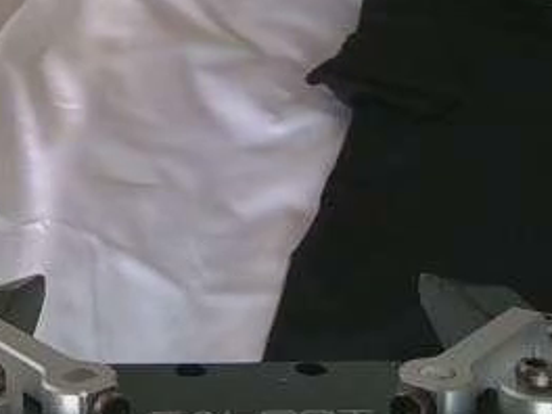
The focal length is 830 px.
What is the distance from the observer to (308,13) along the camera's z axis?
62.5cm

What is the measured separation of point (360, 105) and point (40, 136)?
0.203 m

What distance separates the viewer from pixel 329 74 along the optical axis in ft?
1.759

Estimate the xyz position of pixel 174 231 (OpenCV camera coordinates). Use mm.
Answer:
(-53, 12, 432)

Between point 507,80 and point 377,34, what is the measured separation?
93 mm

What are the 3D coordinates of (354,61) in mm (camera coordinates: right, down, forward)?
(52, -97, 548)

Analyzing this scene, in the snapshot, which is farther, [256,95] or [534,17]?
[534,17]

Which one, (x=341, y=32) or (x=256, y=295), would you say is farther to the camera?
(x=341, y=32)

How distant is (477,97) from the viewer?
54.6cm

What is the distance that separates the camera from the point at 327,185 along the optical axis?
47.8 centimetres

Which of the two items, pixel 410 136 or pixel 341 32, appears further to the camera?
pixel 341 32

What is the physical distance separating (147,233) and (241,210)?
0.205ft

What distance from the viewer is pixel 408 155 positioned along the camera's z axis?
496 mm

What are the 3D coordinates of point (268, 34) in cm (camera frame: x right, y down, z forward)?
(-0.6, -12.6, 59.3)

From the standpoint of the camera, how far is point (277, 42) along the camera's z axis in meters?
0.586

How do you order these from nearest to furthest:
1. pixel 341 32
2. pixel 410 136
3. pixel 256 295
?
pixel 256 295
pixel 410 136
pixel 341 32

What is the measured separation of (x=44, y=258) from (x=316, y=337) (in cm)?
13.2

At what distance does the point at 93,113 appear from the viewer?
463 millimetres

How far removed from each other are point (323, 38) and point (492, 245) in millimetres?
227

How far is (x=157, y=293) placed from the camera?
40.3cm

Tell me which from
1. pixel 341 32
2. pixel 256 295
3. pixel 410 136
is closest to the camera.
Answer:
pixel 256 295

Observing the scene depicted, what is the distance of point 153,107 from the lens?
1.588 ft

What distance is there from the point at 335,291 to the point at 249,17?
0.265m
